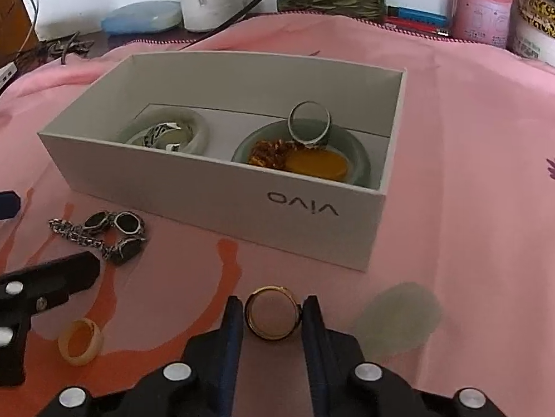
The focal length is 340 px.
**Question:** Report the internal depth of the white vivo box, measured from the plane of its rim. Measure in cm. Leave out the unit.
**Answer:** 4.4

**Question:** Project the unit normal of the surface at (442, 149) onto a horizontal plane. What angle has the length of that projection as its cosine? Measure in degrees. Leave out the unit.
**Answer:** 90

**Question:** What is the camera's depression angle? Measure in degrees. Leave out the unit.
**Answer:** 50

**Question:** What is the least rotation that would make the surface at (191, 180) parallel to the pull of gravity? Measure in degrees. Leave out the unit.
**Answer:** 1

